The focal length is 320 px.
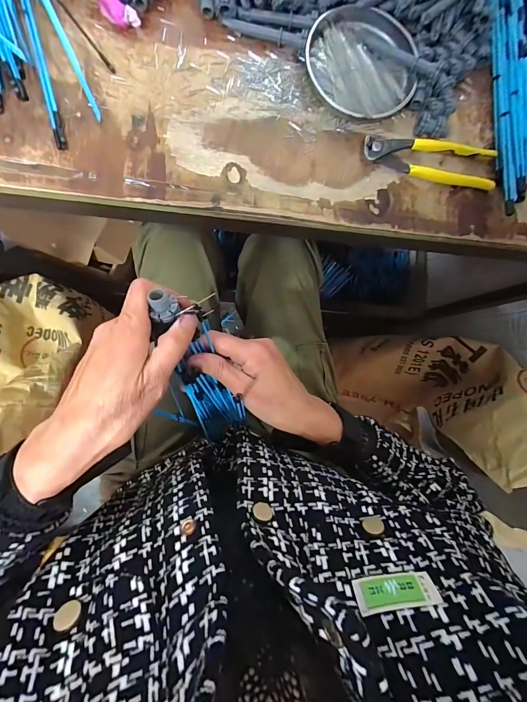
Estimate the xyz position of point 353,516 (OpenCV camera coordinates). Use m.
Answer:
(0.071, 0.131, 0.256)

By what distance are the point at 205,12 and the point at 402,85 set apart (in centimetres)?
23.3

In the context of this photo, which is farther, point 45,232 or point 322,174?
point 45,232

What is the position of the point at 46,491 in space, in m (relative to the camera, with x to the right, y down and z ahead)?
(-0.145, 0.094, 0.215)

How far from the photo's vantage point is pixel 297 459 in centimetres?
32.1

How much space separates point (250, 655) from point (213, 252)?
0.413 metres

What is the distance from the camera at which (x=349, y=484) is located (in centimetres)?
29.6

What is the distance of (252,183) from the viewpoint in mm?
359

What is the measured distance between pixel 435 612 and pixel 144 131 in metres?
0.478

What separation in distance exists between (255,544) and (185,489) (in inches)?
3.28

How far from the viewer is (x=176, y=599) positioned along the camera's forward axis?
18.9 centimetres

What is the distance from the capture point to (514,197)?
372mm

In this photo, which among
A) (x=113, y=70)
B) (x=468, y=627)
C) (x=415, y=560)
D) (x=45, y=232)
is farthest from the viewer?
(x=45, y=232)

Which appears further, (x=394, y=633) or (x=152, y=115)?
(x=152, y=115)

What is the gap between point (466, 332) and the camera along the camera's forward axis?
88.0 cm

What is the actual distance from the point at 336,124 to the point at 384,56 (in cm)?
9.5

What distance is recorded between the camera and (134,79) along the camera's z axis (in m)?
0.348

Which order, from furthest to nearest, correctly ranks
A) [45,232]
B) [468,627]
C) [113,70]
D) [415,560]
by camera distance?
[45,232], [113,70], [415,560], [468,627]

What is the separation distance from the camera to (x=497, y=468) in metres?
0.572

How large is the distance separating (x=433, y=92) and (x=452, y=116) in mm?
44

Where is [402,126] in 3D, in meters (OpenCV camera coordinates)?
(0.167, -0.271, 0.387)

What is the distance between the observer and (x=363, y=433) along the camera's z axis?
336mm

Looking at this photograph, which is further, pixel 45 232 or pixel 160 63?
pixel 45 232
